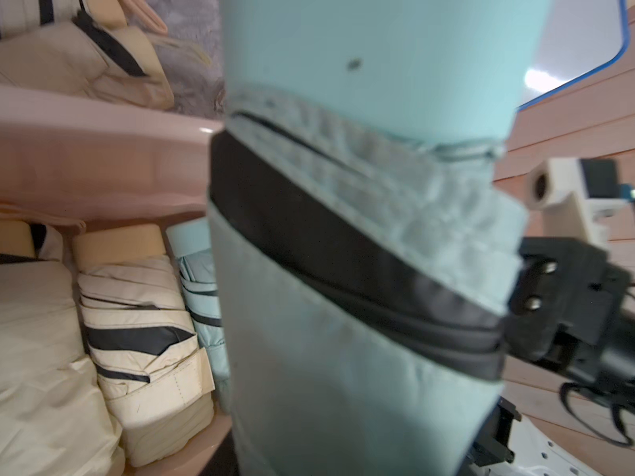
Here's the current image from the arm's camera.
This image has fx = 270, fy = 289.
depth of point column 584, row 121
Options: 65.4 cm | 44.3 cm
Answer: 44.3 cm
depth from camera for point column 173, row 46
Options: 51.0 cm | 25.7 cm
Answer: 25.7 cm
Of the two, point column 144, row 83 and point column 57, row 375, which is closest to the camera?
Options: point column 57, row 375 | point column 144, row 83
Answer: point column 57, row 375
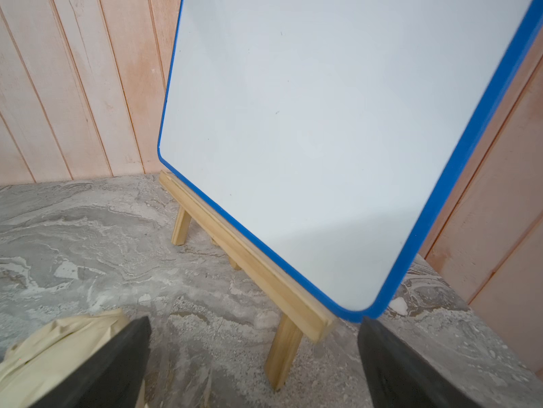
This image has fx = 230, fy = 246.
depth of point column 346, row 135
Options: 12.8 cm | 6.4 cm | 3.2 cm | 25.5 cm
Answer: 12.8 cm
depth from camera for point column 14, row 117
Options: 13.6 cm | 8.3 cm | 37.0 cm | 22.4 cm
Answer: 37.0 cm
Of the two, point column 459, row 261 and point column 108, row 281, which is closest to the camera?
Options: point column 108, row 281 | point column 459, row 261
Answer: point column 108, row 281
